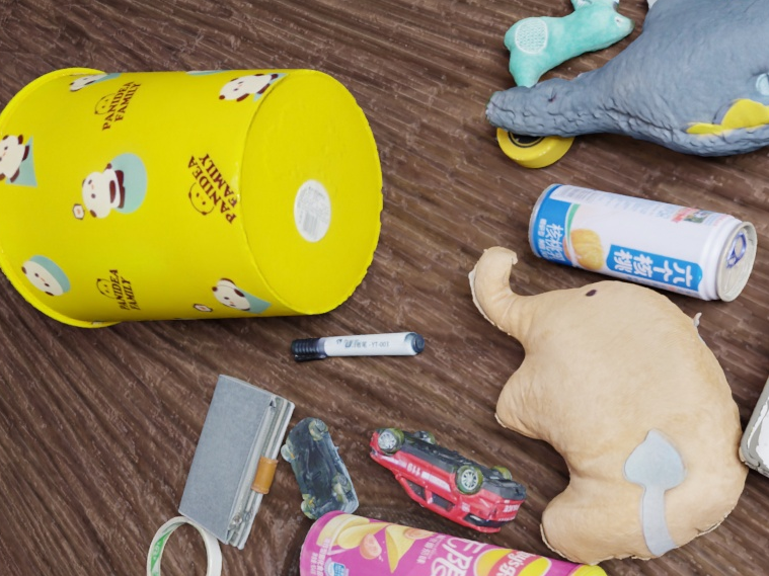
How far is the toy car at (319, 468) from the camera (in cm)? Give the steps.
Edge pixels: (306, 417), (340, 511)
Real size ≈ 7.9 cm
Size in the image = √((340 − 306)² + (511 − 417)²) = 100 px
Focal length ≈ 930 px
Depth = focal length × real size / size in the image = 930 × 7.9 / 100 = 73.5 cm
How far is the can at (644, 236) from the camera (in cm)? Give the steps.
Edge pixels: (530, 219), (753, 265)
Real size ≈ 14.7 cm
Size in the image = √((753 − 530)² + (265 − 219)²) = 228 px
Depth = focal length × real size / size in the image = 930 × 14.7 / 228 = 60.0 cm
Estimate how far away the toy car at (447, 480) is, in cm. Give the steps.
Edge pixels: (369, 441), (519, 510)
Real size ≈ 11.6 cm
Size in the image = √((519 − 369)² + (510 − 441)²) = 165 px
Depth = focal length × real size / size in the image = 930 × 11.6 / 165 = 65.4 cm
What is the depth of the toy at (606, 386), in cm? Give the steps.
Edge pixels: (504, 247), (626, 558)
Real size ≈ 21.0 cm
Size in the image = √((626 − 504)² + (558 − 247)²) = 334 px
Depth = focal length × real size / size in the image = 930 × 21.0 / 334 = 58.5 cm
